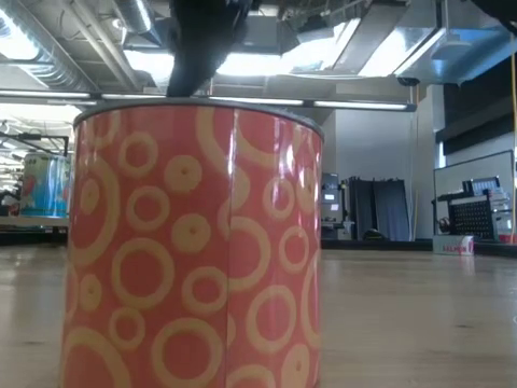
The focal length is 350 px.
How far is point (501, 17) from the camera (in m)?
0.38
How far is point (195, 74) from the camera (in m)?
0.29
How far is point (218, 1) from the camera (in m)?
0.26
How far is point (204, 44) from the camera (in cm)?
28.5
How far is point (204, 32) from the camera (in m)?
0.28
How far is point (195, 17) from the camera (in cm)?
27.5
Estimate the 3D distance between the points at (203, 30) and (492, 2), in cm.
32.0
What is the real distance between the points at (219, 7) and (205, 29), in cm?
2.4
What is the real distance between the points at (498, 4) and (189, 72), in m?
0.34
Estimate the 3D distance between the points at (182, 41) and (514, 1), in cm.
34.5
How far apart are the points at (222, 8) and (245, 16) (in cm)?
4.1
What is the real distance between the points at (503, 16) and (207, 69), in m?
0.34
